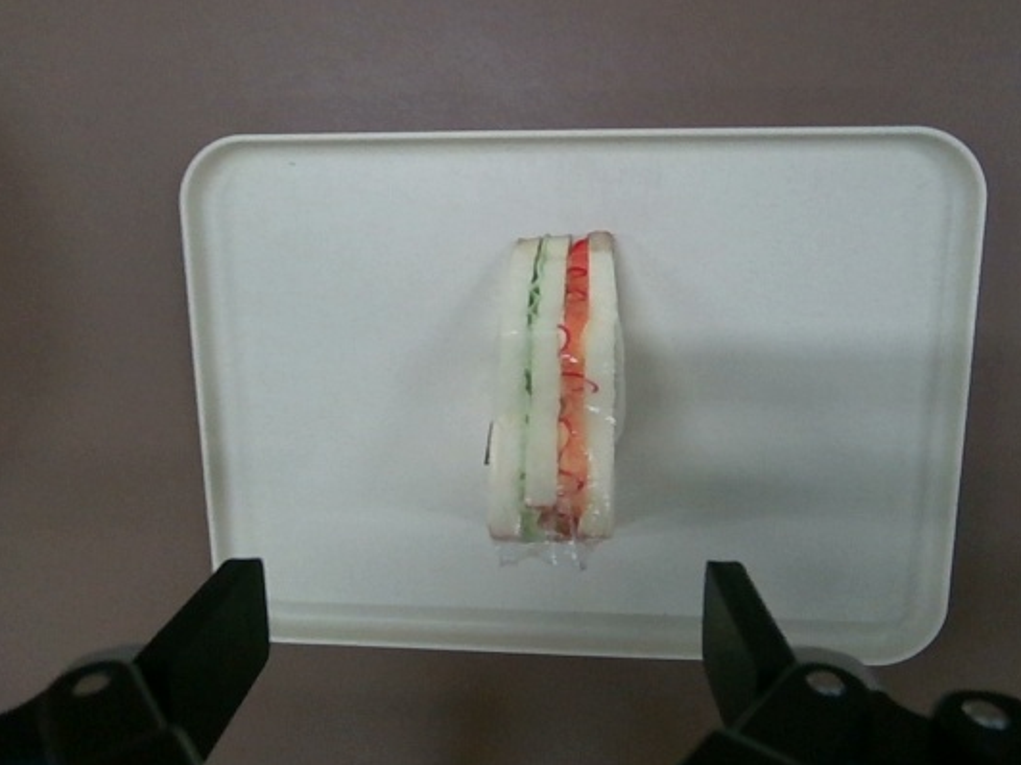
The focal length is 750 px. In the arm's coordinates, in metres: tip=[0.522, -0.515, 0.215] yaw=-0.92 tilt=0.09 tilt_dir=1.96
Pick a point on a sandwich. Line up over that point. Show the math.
Sandwich: at (557, 392)
Going straight down, the gripper lands at: (542, 415)
Error right in the picture ~ 0.006 m
Error up in the picture ~ 0.008 m
Picture right, in the arm's axes = (cos(yaw), sin(yaw)) = (cos(-0.92), sin(-0.92)) = (0.606, -0.796)
Picture up, in the arm's axes = (-sin(yaw), cos(yaw)) = (0.796, 0.606)
Move = error right * picture right + error up * picture up = 0.006 * (0.606, -0.796) + 0.008 * (0.796, 0.606) = (0.010, 0.000) m
Target = tip + move = (0.522, -0.515) + (0.010, 0.000) = (0.532, -0.515) m
Distance to move = sqrt(0.010**2 + 0.000**2) = 0.010 m
Lined up already (within 0.02 m)? 0.010 < 0.02, so yes
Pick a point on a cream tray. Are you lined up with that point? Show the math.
Cream tray: at (791, 340)
Going straight down, the gripper lands at: (542, 415)
Error right in the picture ~ 0.115 m
Error up in the picture ~ 0.018 m
Picture right, in the arm's axes = (cos(yaw), sin(yaw)) = (cos(-0.92), sin(-0.92)) = (0.606, -0.796)
Picture up, in the arm's axes = (-sin(yaw), cos(yaw)) = (0.796, 0.606)
Move = error right * picture right + error up * picture up = 0.115 * (0.606, -0.796) + 0.018 * (0.796, 0.606) = (0.084, -0.081) m
Target = tip + move = (0.522, -0.515) + (0.084, -0.081) = (0.606, -0.596) m
Distance to move = sqrt(0.084**2 + (-0.081)**2) = 0.117 m
Lined up (within 0.02 m)? 0.117 >= 0.02, so no
